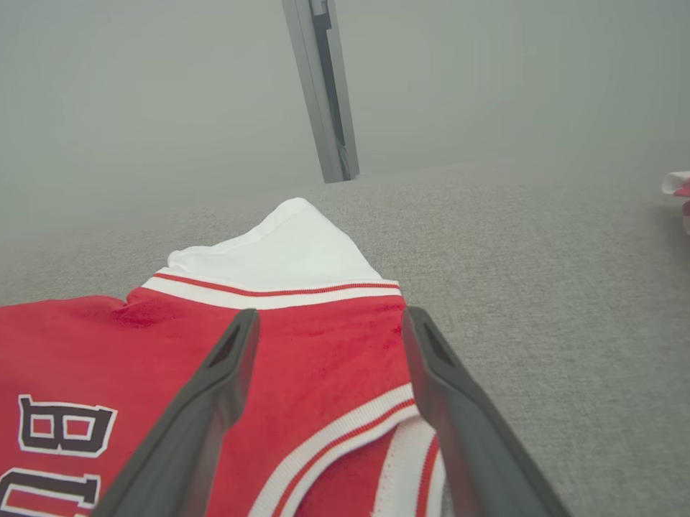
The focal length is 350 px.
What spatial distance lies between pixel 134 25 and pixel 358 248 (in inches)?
22.97

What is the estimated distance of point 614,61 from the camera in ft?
1.810

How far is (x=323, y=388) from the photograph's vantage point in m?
0.154

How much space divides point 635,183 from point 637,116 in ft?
1.501

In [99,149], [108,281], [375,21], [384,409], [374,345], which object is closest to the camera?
[384,409]

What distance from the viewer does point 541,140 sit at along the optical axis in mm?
621

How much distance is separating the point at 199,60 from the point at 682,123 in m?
0.787

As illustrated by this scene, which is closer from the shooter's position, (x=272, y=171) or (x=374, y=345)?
(x=374, y=345)

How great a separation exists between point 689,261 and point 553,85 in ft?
1.606

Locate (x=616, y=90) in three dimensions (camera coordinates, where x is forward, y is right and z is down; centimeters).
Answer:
(57.3, 41.8, -26.0)

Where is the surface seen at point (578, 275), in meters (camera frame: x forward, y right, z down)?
(0.192, 0.123, 0.009)

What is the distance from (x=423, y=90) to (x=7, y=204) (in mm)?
907

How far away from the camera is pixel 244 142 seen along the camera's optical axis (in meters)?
0.647

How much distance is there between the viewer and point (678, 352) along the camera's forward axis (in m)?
0.148

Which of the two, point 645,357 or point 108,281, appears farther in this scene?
point 108,281

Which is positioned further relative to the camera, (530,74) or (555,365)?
(530,74)

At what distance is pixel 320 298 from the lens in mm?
192

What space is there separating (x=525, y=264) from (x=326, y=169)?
0.514 metres

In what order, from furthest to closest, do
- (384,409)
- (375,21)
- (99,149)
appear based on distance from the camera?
(99,149), (375,21), (384,409)

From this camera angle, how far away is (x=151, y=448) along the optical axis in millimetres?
58

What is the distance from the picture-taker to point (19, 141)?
66.1 centimetres

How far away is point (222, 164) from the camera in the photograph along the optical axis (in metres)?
0.672

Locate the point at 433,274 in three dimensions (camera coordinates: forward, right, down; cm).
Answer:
(21.0, 5.1, 1.0)
